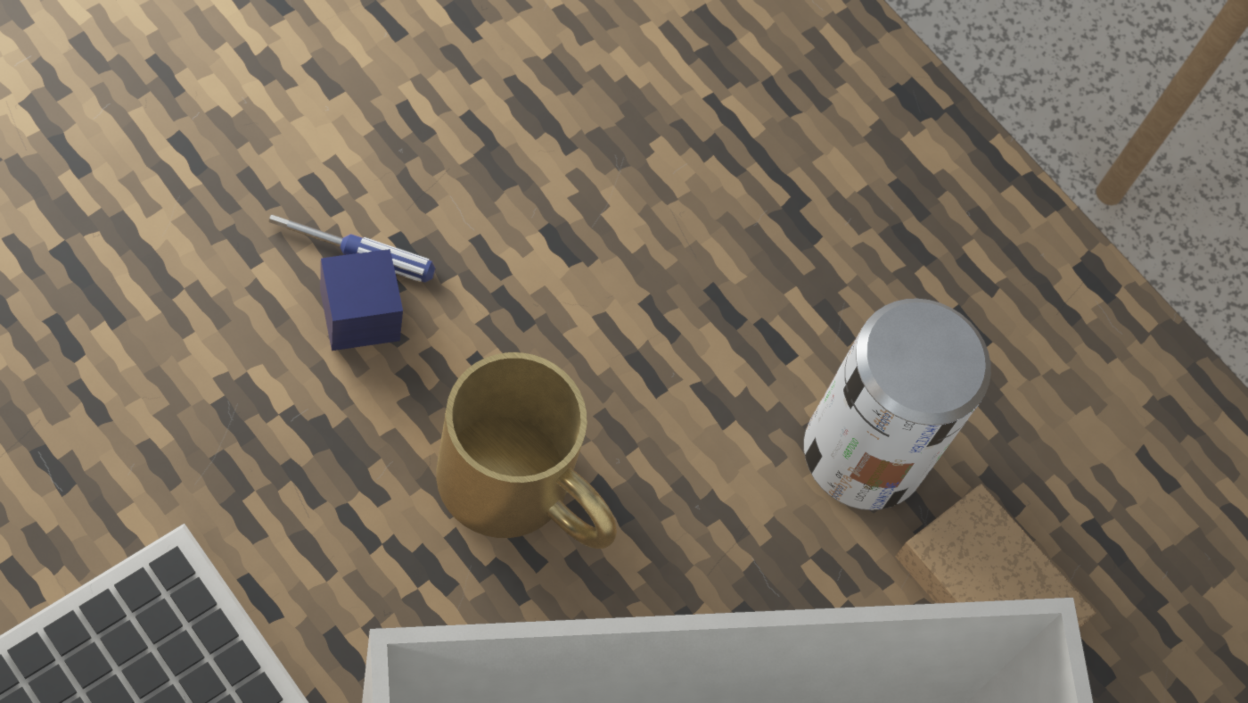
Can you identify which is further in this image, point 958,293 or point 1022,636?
point 958,293

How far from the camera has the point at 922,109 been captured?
119.4 centimetres

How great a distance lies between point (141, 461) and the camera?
3.407ft

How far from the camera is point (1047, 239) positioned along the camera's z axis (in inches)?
46.04

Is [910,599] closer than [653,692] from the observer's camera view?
No

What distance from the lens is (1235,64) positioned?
2240 mm

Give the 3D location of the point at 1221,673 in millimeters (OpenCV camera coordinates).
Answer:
(308, 166, 1073)

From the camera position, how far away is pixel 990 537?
1062mm

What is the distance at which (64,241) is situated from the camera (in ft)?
3.554

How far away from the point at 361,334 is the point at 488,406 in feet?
0.252

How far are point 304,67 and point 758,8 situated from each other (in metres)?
0.264

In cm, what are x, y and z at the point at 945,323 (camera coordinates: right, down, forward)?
(15.4, -1.3, 99.7)

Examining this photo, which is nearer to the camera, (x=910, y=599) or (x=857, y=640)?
(x=857, y=640)

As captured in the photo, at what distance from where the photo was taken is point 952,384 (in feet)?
3.226

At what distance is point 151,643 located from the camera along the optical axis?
986 millimetres

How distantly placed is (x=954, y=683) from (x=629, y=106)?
37.9 cm

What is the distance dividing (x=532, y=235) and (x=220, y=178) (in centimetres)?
16.9
